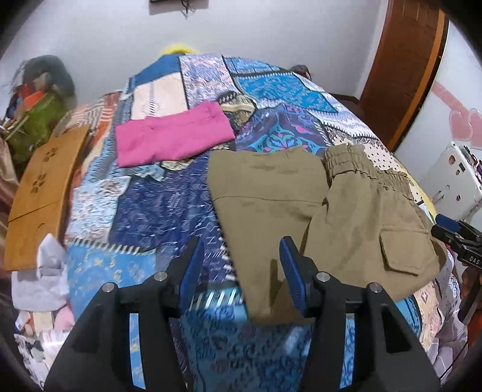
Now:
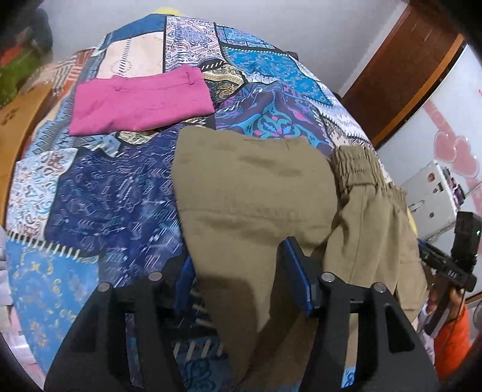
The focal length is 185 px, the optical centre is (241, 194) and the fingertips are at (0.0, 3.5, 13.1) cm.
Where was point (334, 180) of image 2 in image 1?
[323, 173]
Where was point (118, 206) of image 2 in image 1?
[170, 212]
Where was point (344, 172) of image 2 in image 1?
[331, 166]
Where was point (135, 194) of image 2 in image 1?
[182, 203]
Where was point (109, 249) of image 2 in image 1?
[164, 244]
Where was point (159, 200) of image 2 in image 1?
[200, 204]
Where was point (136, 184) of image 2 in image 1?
[182, 196]
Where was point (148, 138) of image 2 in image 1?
[186, 164]
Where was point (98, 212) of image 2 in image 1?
[154, 219]
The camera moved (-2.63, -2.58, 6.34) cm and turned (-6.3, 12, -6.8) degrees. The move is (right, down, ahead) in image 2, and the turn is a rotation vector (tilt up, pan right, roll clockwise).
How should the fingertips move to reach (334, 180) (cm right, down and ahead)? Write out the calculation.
In image 1: (323, 173)
Lens distortion: small
Corrected for the turn = (323, 173) rotated by (6.3, -12, 6.8) degrees = (284, 161)
Shift in x = 284 − 334 = -50 px
Pixels from centre = 284 − 241 = 43 px
Depth = (focal length × move right − pixels from centre × move ahead) / shift = (185 × (-2.63) − 43 × 6.34) / (-50) = (-486.55 − 272.62) / (-50) = -759.17 / (-50) = 15.2 cm
Right of the camera ≈ 8.4 cm
Down from the camera ≈ -1.2 cm
From the fingertips = (right, down, depth) − fingertips = (8.4, -1.2, 15.2) − (0.0, 3.5, 13.1) = (8.4, -4.7, 2.1) cm
Between the fingers? no
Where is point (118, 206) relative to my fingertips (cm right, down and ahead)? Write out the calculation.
In image 1: (170, 212)
Lens distortion: noticeable, but triangulation still works here
Corrected for the turn = (170, 212) rotated by (6.3, -12, 6.8) degrees = (121, 181)
Shift in y = 181 − 206 = -25 px
Pixels from centre = 181 − 194 = -13 px
Depth = (focal length × move down − pixels from centre × move ahead) / shift = (185 × (-2.58) − (-13) × 6.34) / (-25) = (-477.3 − (-82.42)) / (-25) = -394.88 / (-25) = 15.8 cm
Right of the camera ≈ -12.6 cm
Down from the camera ≈ 1.2 cm
From the fingertips = (right, down, depth) − fingertips = (-12.6, 1.2, 15.8) − (0.0, 3.5, 13.1) = (-12.6, -2.3, 2.7) cm
Between the fingers? no
